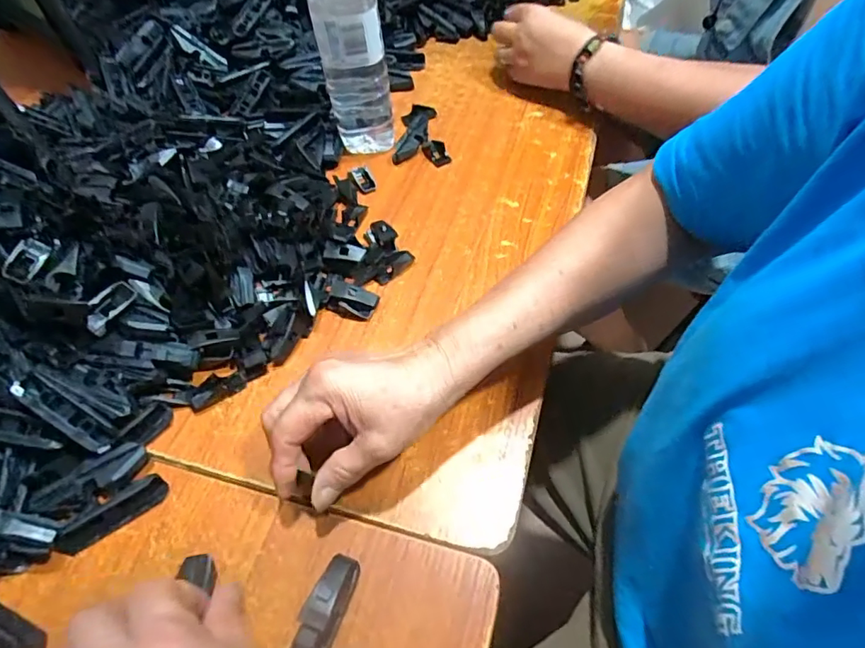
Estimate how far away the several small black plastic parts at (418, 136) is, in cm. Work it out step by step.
Endpoints: (432, 108), (432, 165)
Physical span ≈ 6.5 cm
Apparent span = 165 - 108 = 57 px
Focal length ≈ 520 px
Depth = focal length · physical span / apparent span = 520 · 6.5 / 57 = 59.3 cm
